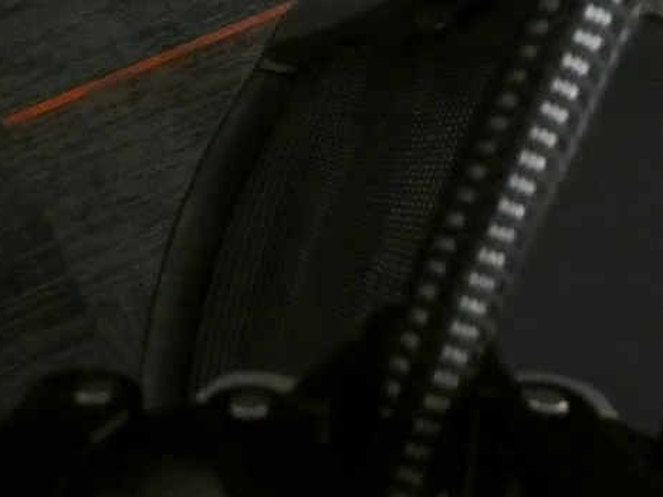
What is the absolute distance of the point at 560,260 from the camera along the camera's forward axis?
2.164 feet

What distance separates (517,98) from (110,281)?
3.174ft

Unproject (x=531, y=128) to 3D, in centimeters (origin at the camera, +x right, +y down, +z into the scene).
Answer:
(2.3, -1.4, 12.5)

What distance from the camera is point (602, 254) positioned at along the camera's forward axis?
2.193ft

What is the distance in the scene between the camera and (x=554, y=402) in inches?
5.22

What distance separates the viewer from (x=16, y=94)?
1013mm

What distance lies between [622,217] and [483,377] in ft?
1.821

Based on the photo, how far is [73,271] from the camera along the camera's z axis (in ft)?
3.435

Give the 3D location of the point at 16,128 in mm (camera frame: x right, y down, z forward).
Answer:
(-316, -121, 1017)

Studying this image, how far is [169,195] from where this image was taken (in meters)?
1.070

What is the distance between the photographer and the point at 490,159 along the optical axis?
128 mm

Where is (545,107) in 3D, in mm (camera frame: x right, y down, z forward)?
(25, -16, 125)

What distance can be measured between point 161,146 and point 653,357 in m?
0.561

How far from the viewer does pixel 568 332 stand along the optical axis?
66.6 centimetres

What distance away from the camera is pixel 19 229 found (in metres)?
1.027
